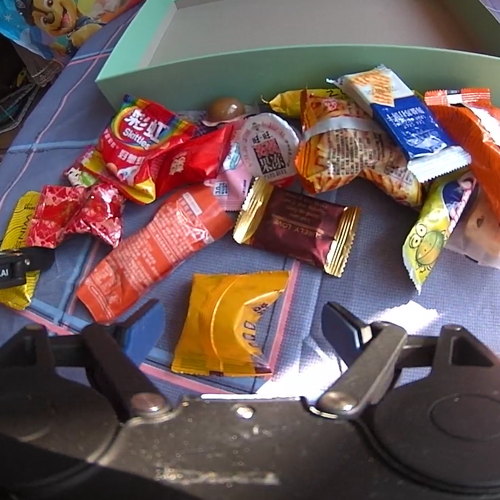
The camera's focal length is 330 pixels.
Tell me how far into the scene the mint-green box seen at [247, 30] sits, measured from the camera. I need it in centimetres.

31.6 cm.

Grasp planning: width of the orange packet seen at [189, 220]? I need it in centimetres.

3.5 cm.

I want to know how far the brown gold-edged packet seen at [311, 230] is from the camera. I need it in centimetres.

19.7 cm.

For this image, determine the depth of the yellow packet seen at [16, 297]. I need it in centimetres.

22.1 cm.

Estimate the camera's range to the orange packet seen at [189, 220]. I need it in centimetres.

21.9 cm.

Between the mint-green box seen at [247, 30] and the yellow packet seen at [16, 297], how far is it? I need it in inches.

13.9 in.

